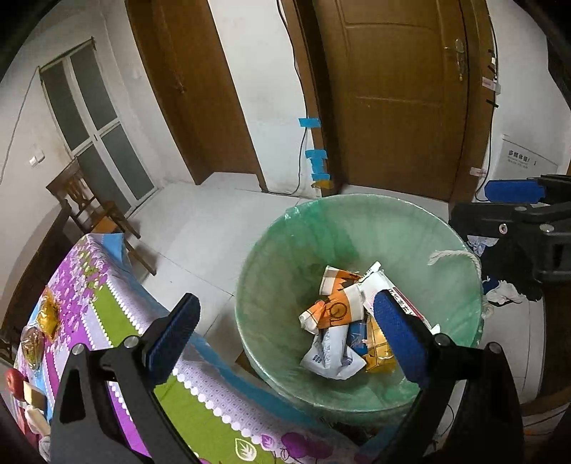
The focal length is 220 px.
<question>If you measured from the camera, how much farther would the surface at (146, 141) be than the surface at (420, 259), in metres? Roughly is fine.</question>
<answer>1.69 m</answer>
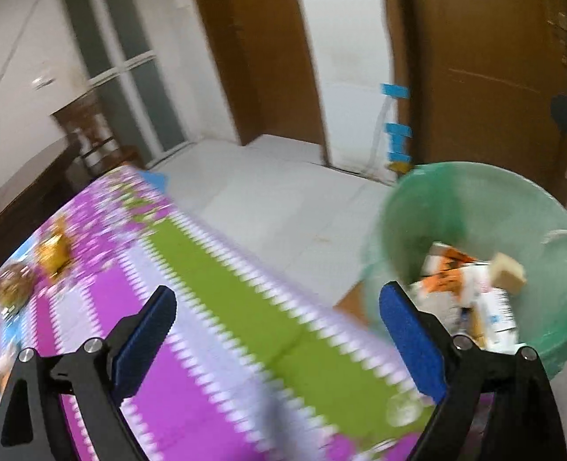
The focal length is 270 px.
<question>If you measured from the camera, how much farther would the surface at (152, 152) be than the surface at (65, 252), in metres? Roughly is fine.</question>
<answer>2.01 m</answer>
